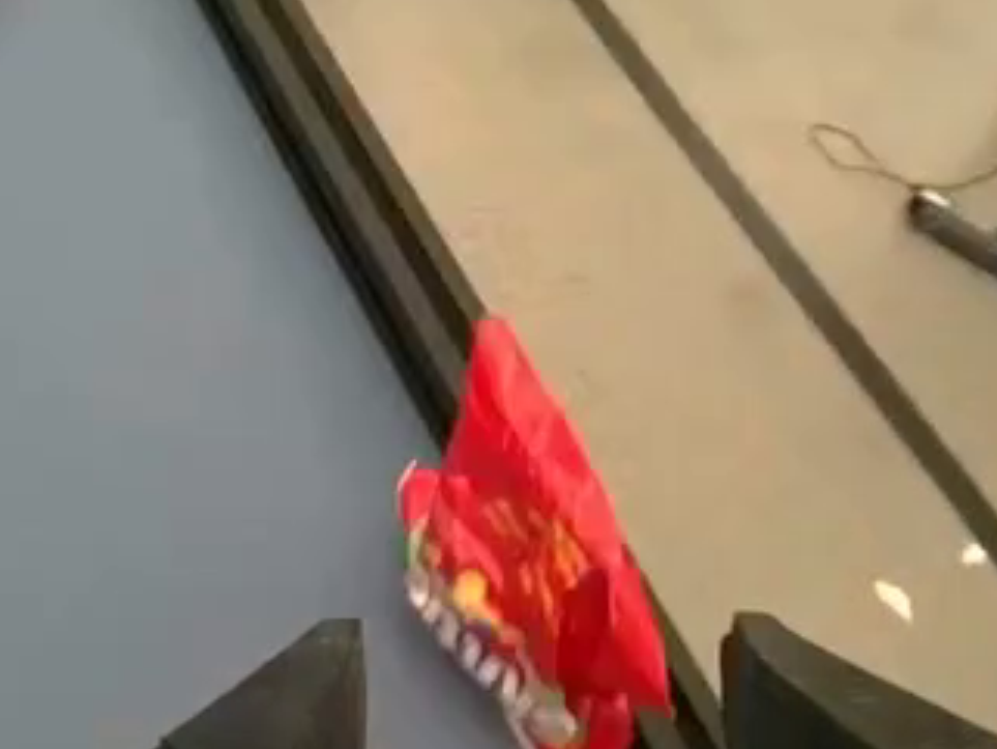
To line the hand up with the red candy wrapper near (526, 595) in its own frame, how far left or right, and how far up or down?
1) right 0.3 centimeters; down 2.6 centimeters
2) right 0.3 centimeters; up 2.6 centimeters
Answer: 1
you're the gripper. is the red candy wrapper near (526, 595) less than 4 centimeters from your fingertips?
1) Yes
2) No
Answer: 2
